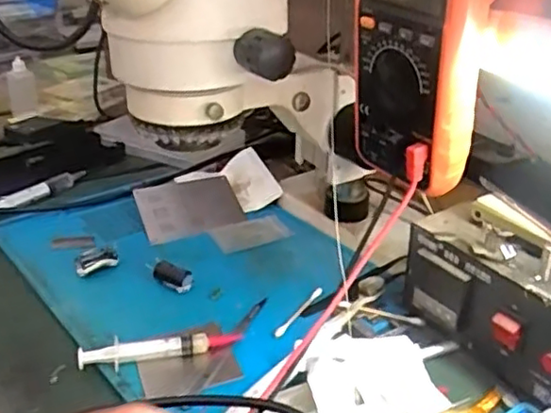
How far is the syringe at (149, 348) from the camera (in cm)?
46.3
